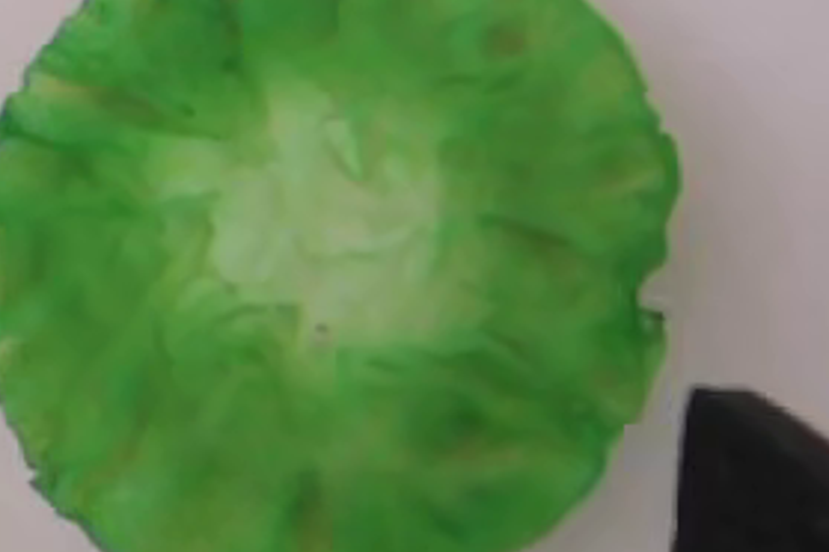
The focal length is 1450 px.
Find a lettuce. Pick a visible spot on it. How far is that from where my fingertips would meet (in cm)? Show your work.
Where the fingertips would meet: at (246, 485), depth ≈ 12.2 cm
Lettuce: at (325, 250), depth ≈ 23.4 cm
Forward = object depth − fingertip depth = 23.4 − 12.2 = 11.2 cm
Right of the fingertips ≈ 1.2 cm
Down from the fingertips ≈ -1.5 cm
Straight-line distance = √(forward² + right² + down²) = √(11.2² + 1.2² + (-1.5)²) = 11.4 cm
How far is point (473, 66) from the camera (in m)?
0.226
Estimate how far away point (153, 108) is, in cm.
24.8
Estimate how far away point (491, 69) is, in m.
0.225
